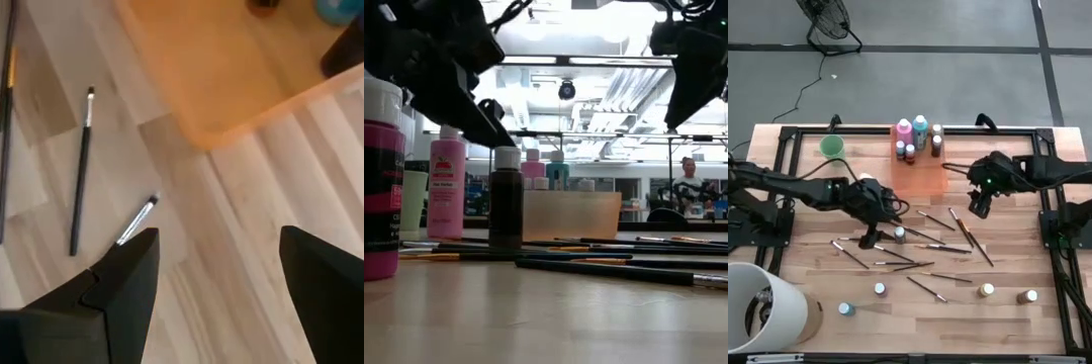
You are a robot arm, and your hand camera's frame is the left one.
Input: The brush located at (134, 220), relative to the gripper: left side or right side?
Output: left
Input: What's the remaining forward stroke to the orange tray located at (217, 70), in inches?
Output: 8.6
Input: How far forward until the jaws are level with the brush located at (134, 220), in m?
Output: 0.137
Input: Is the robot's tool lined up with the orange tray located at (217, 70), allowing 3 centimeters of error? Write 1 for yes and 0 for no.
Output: 0
